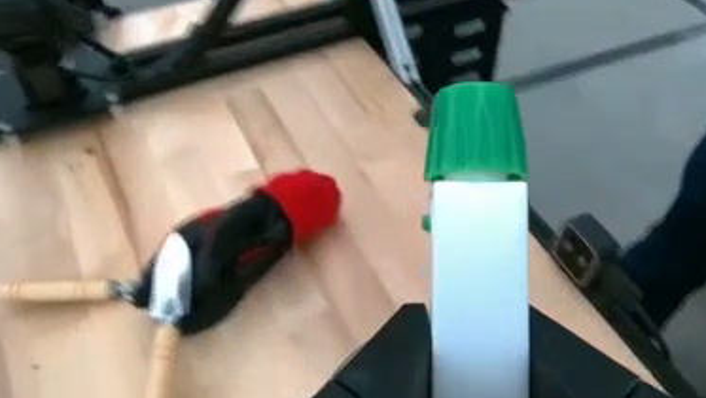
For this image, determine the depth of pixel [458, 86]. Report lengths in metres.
0.093 m
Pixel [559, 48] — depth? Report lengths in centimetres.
227.8 cm
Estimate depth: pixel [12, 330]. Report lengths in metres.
0.525 m
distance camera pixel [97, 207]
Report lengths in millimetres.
617 mm
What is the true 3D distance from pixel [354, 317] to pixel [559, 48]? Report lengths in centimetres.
204.1 cm
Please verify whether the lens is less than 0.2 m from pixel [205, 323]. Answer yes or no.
no
